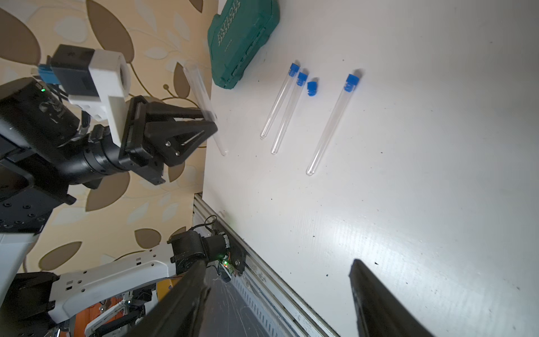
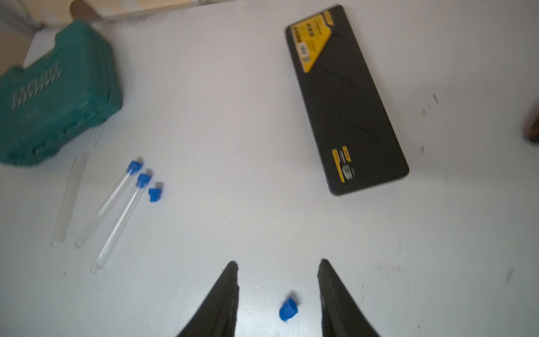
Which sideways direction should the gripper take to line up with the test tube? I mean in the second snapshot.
left
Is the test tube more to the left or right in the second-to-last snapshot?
right
